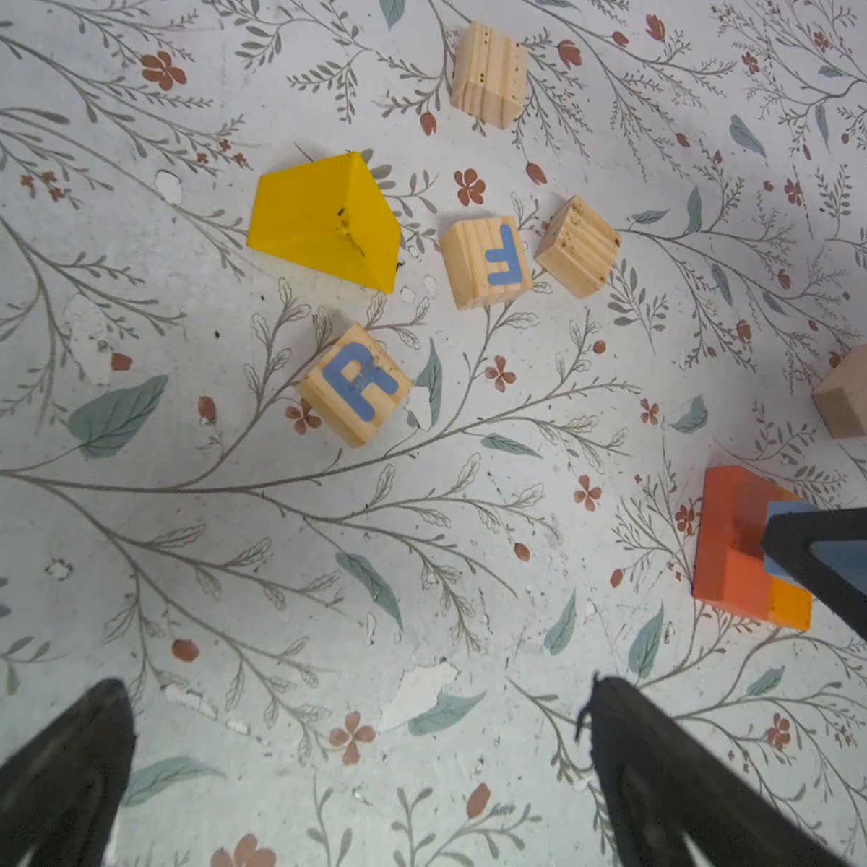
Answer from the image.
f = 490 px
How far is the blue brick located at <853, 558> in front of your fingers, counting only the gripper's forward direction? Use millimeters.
93
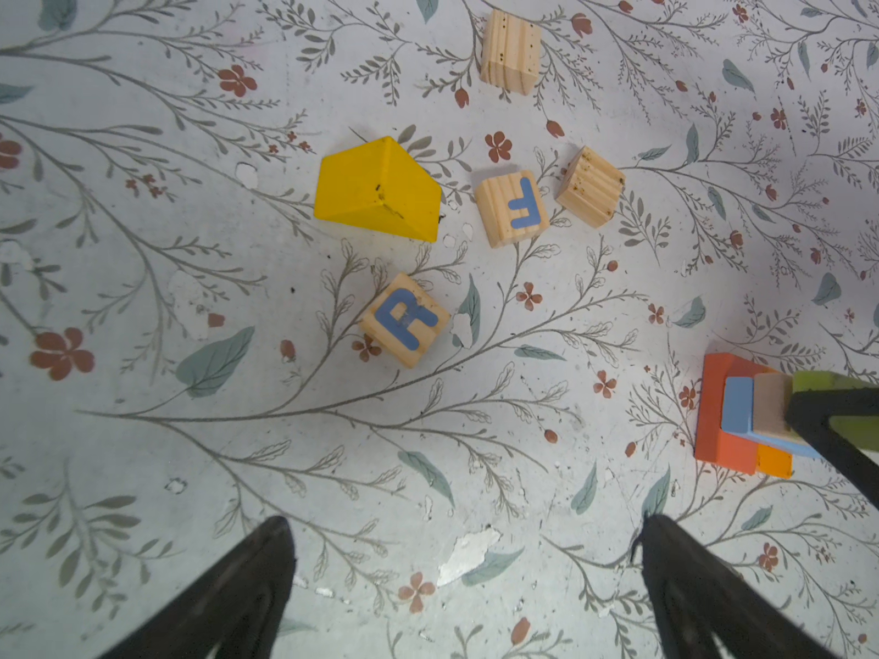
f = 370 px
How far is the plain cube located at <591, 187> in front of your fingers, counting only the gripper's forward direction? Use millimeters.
152
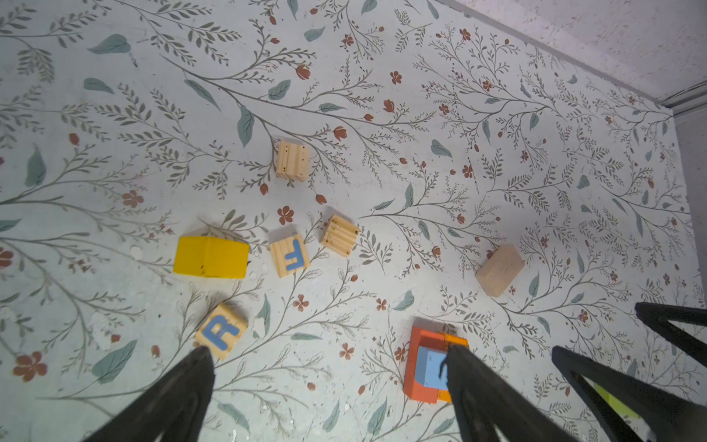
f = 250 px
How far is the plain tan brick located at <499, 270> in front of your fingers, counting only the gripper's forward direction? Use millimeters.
169
